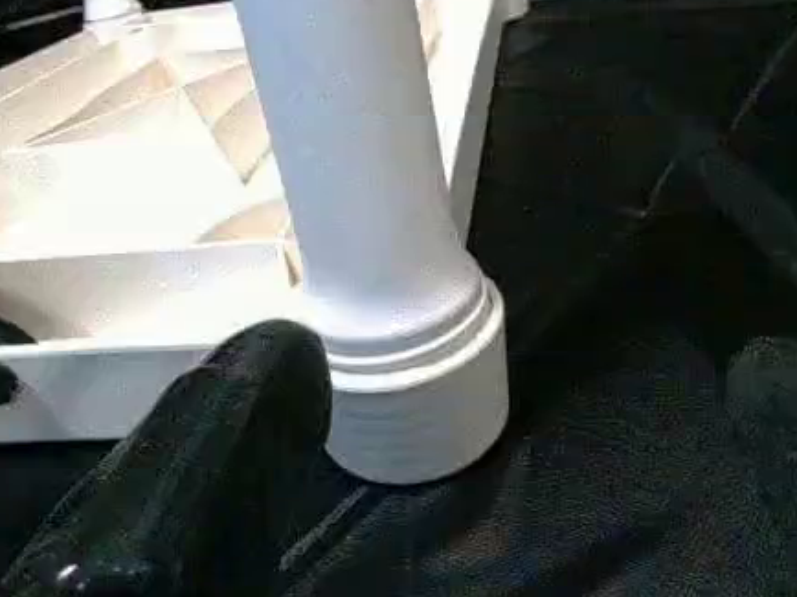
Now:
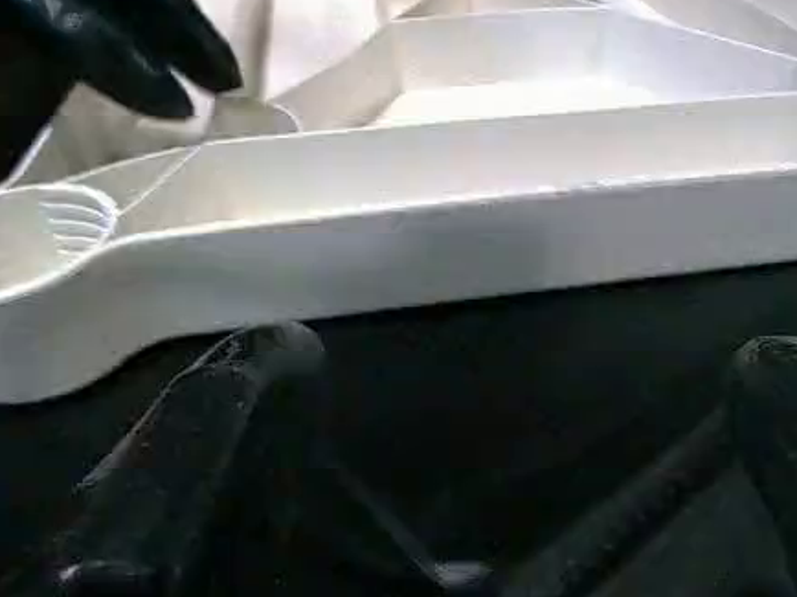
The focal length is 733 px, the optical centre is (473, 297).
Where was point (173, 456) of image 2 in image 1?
on the gripper
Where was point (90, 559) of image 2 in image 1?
on the gripper
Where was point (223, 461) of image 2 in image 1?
on the gripper
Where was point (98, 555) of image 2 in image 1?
on the gripper
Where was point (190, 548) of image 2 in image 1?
on the gripper
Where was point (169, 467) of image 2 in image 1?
on the gripper
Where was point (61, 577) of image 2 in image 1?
on the gripper
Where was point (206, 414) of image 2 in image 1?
on the gripper
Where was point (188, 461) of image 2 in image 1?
on the gripper
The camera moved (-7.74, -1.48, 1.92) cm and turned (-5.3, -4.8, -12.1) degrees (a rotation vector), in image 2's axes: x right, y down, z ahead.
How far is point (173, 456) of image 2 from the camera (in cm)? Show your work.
In image 1: it moves with the camera, so can't triangulate
Depth ≈ 6.8 cm
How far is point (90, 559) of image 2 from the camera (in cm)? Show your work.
In image 1: it moves with the camera, so can't triangulate
Depth ≈ 5.8 cm
